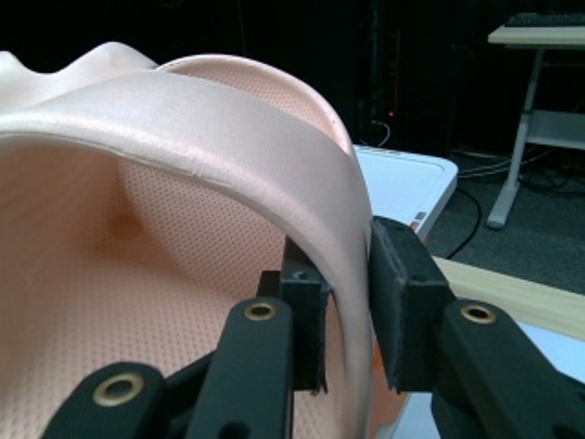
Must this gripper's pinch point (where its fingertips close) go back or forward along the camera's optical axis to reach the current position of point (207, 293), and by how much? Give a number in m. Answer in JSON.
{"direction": "forward", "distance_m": 0.067}

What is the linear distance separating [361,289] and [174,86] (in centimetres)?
6.3

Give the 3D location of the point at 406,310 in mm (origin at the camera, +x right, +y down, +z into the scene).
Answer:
(21, 17, 73)

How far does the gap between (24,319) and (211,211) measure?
0.076 meters

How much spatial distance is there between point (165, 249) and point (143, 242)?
0.010 metres

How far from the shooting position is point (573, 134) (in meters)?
1.634

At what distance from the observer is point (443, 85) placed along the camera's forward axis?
156.5 centimetres

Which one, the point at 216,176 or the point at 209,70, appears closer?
the point at 216,176

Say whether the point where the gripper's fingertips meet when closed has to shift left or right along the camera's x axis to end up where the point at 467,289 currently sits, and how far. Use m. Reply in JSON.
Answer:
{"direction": "right", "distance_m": 0.189}

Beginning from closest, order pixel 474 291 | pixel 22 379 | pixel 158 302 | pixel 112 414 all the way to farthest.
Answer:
pixel 112 414, pixel 22 379, pixel 158 302, pixel 474 291

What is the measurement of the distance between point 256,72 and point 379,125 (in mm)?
1857

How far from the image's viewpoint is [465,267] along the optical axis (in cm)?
48.2

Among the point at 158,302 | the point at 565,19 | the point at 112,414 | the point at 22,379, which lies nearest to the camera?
the point at 112,414

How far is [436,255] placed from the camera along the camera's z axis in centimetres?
153.5

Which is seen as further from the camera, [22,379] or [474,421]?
[22,379]

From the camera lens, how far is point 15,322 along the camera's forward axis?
12.3cm

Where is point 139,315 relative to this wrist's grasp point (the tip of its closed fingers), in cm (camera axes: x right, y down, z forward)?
(-7.6, 3.1, 5.3)

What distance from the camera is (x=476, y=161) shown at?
7.054 ft

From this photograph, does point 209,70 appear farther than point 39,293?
Yes

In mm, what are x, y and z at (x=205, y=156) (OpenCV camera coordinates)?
(-16, -12, 75)

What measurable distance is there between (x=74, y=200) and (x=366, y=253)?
0.351 feet

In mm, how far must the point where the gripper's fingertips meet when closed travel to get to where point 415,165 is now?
208

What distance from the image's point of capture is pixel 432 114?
1651 mm

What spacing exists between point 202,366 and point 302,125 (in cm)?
6.8

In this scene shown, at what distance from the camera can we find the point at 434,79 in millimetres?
1588

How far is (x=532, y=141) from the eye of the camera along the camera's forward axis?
1.732 metres

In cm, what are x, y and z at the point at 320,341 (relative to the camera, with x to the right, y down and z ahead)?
(0.6, 2.4, 7.6)
